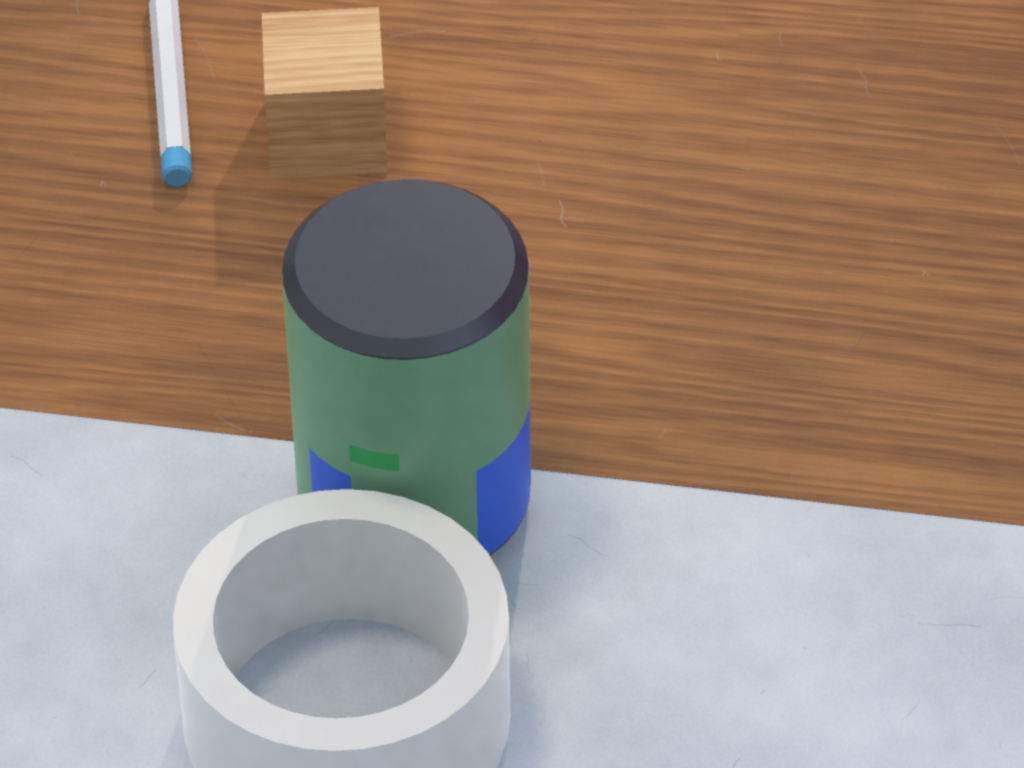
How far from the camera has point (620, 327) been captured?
56.34 inches

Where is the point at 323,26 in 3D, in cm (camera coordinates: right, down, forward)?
(-6.4, -12.1, 147.1)

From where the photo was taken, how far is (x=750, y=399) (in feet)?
4.623

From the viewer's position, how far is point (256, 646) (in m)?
1.339

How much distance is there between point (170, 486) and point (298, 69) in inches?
6.27

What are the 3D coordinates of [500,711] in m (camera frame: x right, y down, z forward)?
(-0.003, 0.098, 1.297)

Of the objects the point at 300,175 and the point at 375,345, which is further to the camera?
the point at 300,175

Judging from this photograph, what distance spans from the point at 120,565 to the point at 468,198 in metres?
0.165

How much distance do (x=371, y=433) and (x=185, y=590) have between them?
0.073 meters

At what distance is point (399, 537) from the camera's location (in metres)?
1.314

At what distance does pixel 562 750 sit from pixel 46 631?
16.6 cm

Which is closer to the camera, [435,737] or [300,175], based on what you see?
[435,737]

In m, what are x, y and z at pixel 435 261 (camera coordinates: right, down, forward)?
(-0.023, -0.037, 1.300)

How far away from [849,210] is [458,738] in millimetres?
282

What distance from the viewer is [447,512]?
1.334m

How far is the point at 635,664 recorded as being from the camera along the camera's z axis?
1337 mm

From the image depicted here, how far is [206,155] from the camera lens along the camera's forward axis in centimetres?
148.6

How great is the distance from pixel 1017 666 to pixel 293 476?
0.238 metres

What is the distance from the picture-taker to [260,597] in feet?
4.348

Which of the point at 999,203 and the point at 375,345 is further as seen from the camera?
the point at 999,203

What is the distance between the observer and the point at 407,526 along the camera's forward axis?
51.65 inches
